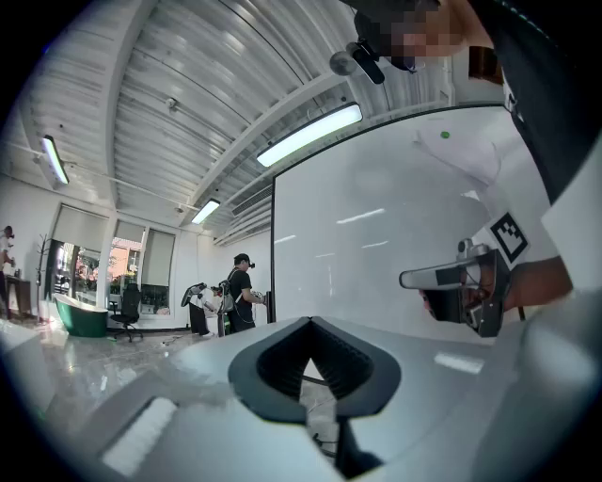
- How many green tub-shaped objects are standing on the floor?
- There is one green tub-shaped object on the floor.
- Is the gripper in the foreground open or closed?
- Closed, with its tips meeting.
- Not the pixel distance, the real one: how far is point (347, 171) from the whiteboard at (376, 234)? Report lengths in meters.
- ~0.250 metres
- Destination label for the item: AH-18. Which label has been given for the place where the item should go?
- AH-18
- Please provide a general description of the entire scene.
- The photo shows a bright indoor room with a corrugated ceiling, ceiling lights and a large whiteboard, seen through a wide fisheye lens. A dark gripper is in the foreground above a pale surface, and a person at the right has a handheld device beside a black-and-white square tag. Other people, windows, an office chair and a green tub-shaped object are visible in the background.
